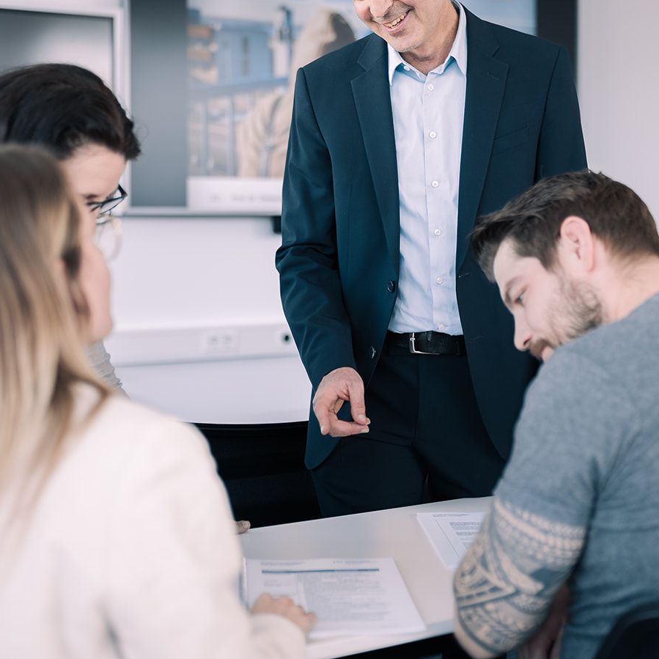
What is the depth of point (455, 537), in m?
1.60
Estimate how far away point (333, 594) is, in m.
1.33
